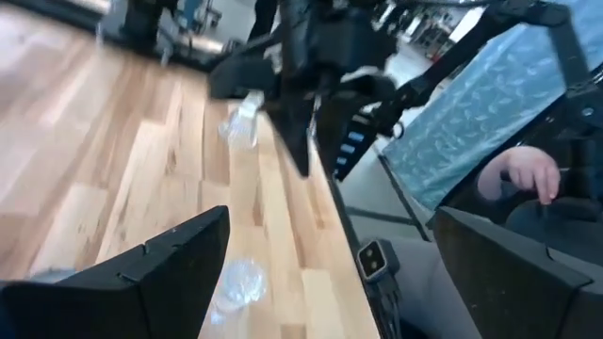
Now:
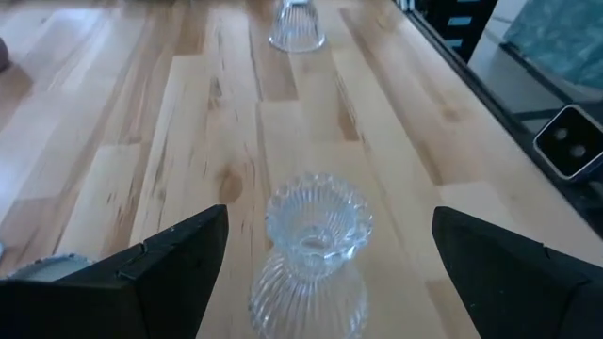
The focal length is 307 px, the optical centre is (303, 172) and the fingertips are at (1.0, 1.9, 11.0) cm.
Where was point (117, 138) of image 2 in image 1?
[89, 180]
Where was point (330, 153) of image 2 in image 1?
[243, 232]
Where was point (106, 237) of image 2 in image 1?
[76, 259]
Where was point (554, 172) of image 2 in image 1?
[362, 273]
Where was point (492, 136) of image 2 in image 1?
[339, 243]
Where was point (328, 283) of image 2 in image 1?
[235, 315]
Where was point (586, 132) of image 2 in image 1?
[378, 256]
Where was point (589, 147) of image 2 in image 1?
[378, 264]
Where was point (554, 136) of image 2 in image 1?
[366, 253]
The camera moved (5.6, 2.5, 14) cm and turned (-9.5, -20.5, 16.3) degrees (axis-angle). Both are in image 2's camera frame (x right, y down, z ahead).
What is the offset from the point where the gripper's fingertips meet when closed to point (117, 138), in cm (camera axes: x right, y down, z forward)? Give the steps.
Same point in image 1: (89, 180)
Lens distortion: small
With the camera's turn undone = (89, 180) rotated by (9.5, 20.5, -16.3) degrees = (226, 168)
Disparity in x = 226 - 117 = 109 px
Pixels from centre = 226 - 303 = -77 px
Depth = (focal length * move right - pixels from centre * move ahead) / disparity = (307 * 5.6 - (-77) * 14) / 109 = (1719.2 - (-1078)) / 109 = 2797.2 / 109 = 25.7 cm
Right of the camera ~ -15.8 cm
Down from the camera ~ -2.8 cm
From the fingertips = (right, down, depth) - fingertips = (-15.8, -2.8, 25.7) - (1.0, 1.9, 11.0) = (-16.8, -4.7, 14.7) cm
Would closing now pinch that exact spot? no
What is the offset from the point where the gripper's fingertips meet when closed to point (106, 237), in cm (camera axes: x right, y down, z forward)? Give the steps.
Same point in image 1: (76, 259)
Lens distortion: small
With the camera's turn undone = (76, 259) rotated by (9.5, 20.5, -16.3) degrees = (239, 232)
Disparity in x = 239 - 106 = 133 px
Pixels from centre = 239 - 303 = -64 px
Depth = (focal length * move right - pixels from centre * move ahead) / disparity = (307 * 5.6 - (-64) * 14) / 133 = (1719.2 - (-896)) / 133 = 2615.2 / 133 = 19.7 cm
Right of the camera ~ -12.8 cm
Down from the camera ~ 4.3 cm
From the fingertips = (right, down, depth) - fingertips = (-12.8, 4.3, 19.7) - (1.0, 1.9, 11.0) = (-13.8, 2.4, 8.7) cm
Would closing now pinch that exact spot? no
